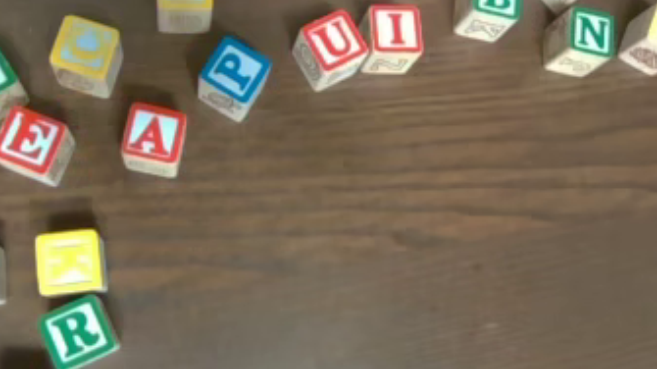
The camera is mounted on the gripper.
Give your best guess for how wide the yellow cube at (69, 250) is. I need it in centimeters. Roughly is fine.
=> 3 cm
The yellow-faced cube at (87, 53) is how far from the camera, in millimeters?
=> 336 mm
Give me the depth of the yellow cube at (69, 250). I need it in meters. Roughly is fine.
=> 0.32 m
